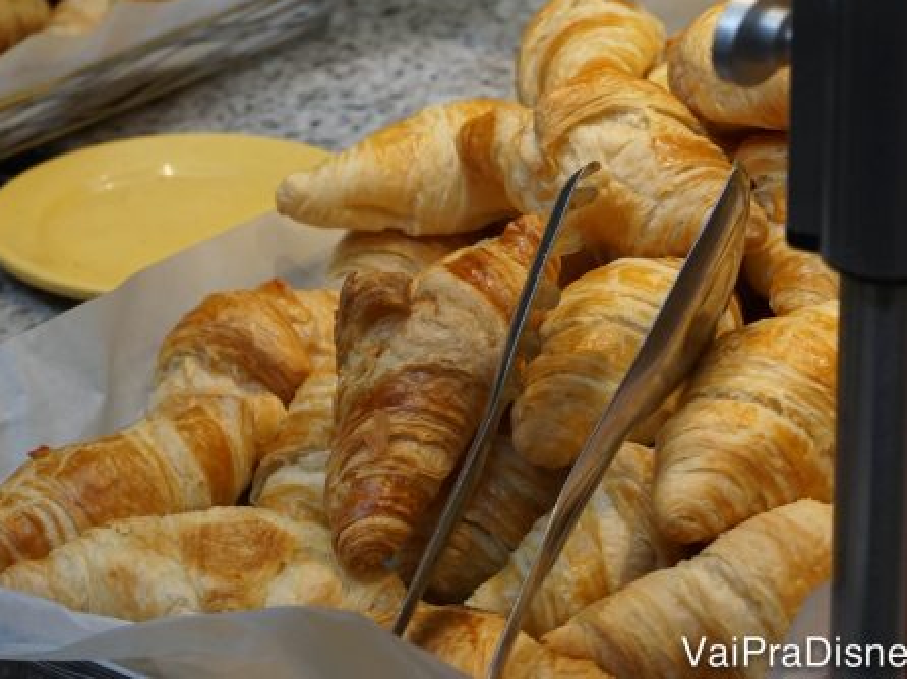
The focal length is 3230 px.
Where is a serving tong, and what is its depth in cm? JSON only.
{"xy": [625, 403], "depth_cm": 101.0}
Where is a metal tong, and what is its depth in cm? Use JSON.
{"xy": [495, 397], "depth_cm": 109.2}
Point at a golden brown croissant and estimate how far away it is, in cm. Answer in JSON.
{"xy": [202, 568], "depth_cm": 109.3}
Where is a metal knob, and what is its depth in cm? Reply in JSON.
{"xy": [753, 33], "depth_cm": 83.4}
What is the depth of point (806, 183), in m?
0.84
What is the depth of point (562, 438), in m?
1.08
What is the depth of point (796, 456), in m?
1.05
